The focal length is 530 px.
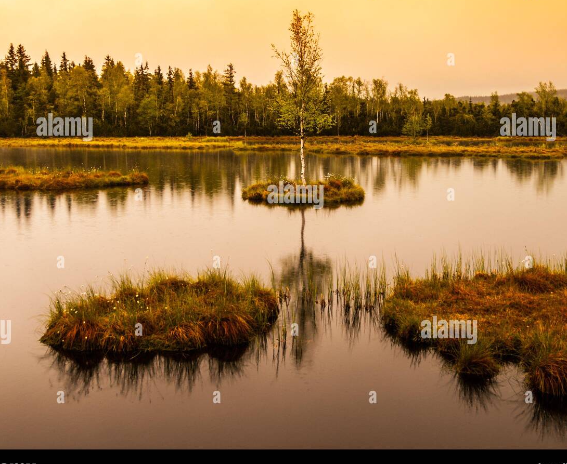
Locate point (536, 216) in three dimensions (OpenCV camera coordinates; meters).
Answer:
(16.75, -1.03, 34.74)

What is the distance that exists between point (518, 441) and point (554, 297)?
25.7 feet

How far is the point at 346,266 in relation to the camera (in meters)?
22.2

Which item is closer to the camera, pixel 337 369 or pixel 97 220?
pixel 337 369

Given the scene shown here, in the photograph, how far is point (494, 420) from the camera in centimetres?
1129

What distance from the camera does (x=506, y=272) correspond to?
63.9ft

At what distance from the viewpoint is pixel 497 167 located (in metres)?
70.8

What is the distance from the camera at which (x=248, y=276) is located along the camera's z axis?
20.6 meters

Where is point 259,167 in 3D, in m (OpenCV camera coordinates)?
(-3.15, -8.44, 69.35)

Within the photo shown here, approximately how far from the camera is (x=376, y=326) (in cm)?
1634

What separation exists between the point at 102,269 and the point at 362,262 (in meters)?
10.9

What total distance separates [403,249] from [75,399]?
682 inches

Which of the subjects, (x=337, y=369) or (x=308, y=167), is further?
(x=308, y=167)

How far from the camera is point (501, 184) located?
171ft

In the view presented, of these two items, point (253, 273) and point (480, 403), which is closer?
point (480, 403)

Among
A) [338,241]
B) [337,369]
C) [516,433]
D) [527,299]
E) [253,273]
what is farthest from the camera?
[338,241]

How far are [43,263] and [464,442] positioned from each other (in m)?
19.2

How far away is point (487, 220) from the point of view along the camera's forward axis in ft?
110

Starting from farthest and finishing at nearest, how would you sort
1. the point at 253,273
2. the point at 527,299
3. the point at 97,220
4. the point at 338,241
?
1. the point at 97,220
2. the point at 338,241
3. the point at 253,273
4. the point at 527,299

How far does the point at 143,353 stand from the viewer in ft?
46.7

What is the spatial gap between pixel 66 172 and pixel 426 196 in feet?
114

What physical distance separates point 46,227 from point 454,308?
24058 mm

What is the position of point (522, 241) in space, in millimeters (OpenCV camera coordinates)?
(12231, 480, 26966)
